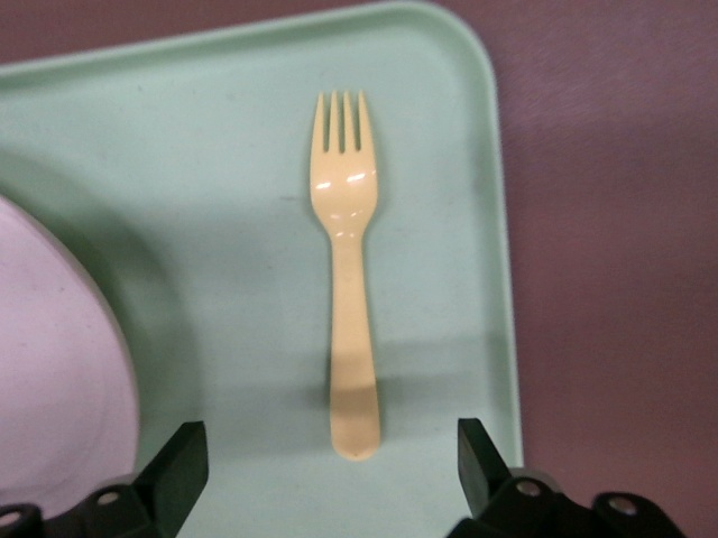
For the TCP to aim directly at the tray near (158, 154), the required in-plane correction is 6.9 cm left and 10.4 cm up.
To line up on the fork, the camera view shows the gripper should go up.
The gap between the jaw tips and the plate near (68, 392) is about 12.2 cm.
For the fingertips to be even with the fork, the arm must advance 1.1 cm.
The off-center distance of the fork from the gripper centerline is 0.4 cm right.
The along-axis distance from the fingertips to the tray works out to 2.0 cm.
